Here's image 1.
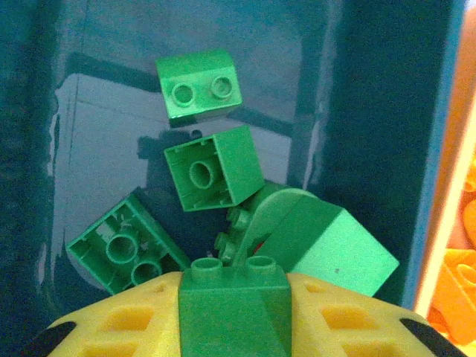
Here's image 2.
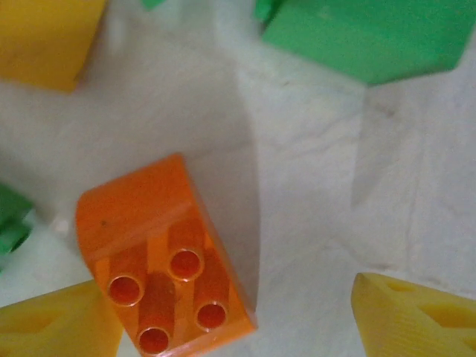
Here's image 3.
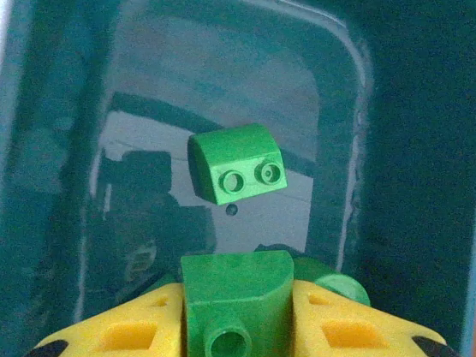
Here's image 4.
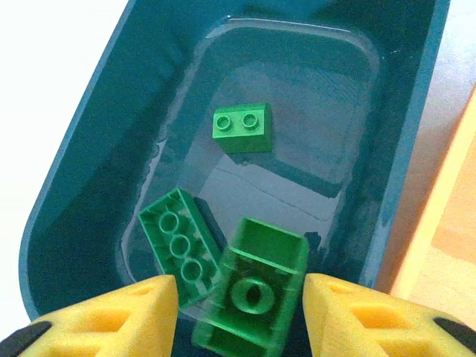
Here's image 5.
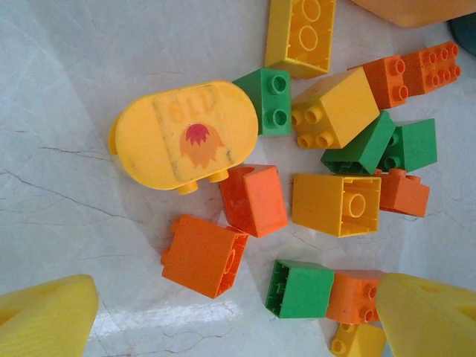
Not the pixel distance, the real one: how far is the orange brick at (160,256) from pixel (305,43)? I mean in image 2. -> Approx. 6.5 centimeters.
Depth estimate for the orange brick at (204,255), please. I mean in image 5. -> Approx. 13.5 centimeters.
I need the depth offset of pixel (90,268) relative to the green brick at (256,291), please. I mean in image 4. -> Approx. 5.1 centimeters.
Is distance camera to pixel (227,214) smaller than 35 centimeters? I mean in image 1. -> Yes.
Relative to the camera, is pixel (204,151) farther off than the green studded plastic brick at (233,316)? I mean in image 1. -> Yes.
